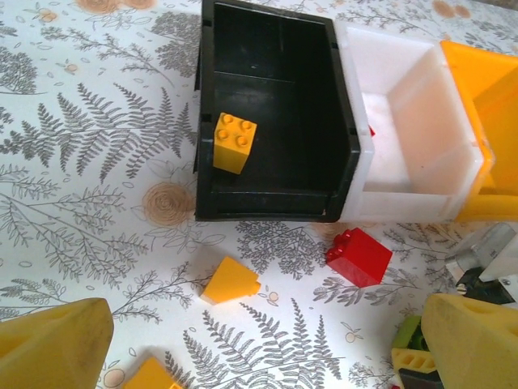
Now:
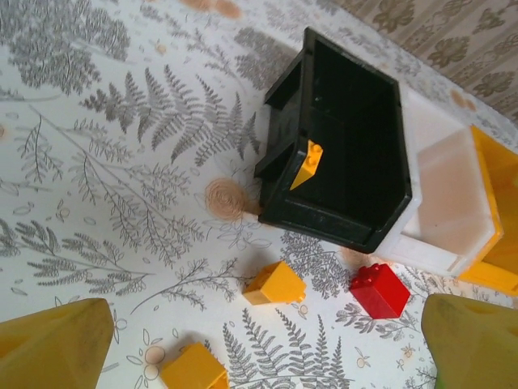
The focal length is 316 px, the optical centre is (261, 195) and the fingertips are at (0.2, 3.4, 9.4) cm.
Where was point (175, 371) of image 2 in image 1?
out of view
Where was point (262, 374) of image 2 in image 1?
[234, 373]
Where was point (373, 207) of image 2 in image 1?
[328, 171]
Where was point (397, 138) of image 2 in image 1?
[336, 86]
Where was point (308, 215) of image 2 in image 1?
[248, 201]
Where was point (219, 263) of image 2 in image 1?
[169, 271]
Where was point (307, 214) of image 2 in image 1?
[245, 200]
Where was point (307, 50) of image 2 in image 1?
[205, 21]
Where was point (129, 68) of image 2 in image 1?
[41, 99]
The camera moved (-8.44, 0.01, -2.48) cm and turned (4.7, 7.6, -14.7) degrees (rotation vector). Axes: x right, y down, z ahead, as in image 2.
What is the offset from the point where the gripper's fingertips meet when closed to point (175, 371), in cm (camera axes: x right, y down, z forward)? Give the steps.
In image 1: out of view, so can't triangulate
Depth by eye ≈ 19.6 cm
Right of the camera ≈ -5.4 cm
Down from the camera ≈ 11.1 cm
From the fingertips = (right, down, depth) - fingertips = (-5.4, 11.1, 19.6) - (0.2, 3.4, 9.4) = (-5.6, 7.7, 10.2) cm
Is that point where the fingertips would close? no
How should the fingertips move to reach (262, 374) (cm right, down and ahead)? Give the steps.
In image 1: (234, 373)
Lens distortion: small
Corrected for the turn = (234, 373) rotated by (-4.7, -7.6, 14.7) degrees = (137, 395)
Shift in x = 137 - 262 = -125 px
Pixels from centre = 137 - 261 = -124 px
Depth = (focal length × move right - pixels from centre × move ahead) / shift = (316 × (-8.44) - (-124) × (-2.48)) / (-125) = (-2667.04 - 307.52) / (-125) = -2974.56 / (-125) = 23.8 cm
Right of the camera ≈ 0.1 cm
Down from the camera ≈ 13.7 cm
From the fingertips = (right, down, depth) - fingertips = (0.1, 13.7, 23.8) - (0.2, 3.4, 9.4) = (-0.1, 10.3, 14.4) cm
Is that point where the fingertips would close? no
